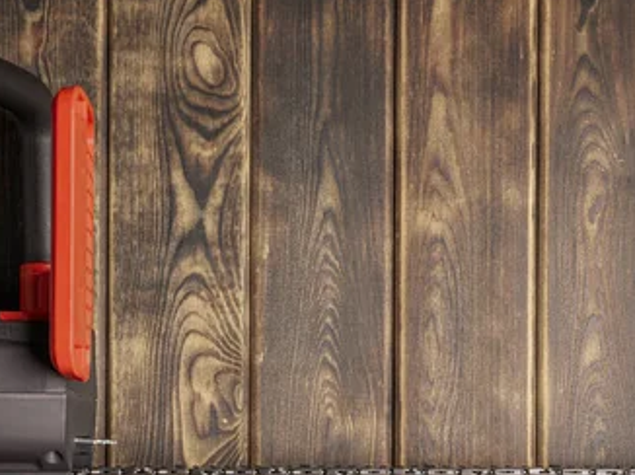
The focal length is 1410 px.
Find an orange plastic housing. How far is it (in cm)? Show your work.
Location: (74, 236)
Edges: (71, 376), (74, 88)
Size in pixels = sqrt((74 - 71)**2 + (376 - 88)**2) = 288 px
Actual size ~ 13.3 cm
Distance from the camera = focal length * actual size / size in pixels = 1410 * 13.3 / 288 = 65.1 cm
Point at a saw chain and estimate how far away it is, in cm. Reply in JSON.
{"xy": [456, 472], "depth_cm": 71.9}
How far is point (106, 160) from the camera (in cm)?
73.8
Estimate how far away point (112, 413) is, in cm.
73.4
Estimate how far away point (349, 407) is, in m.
0.733
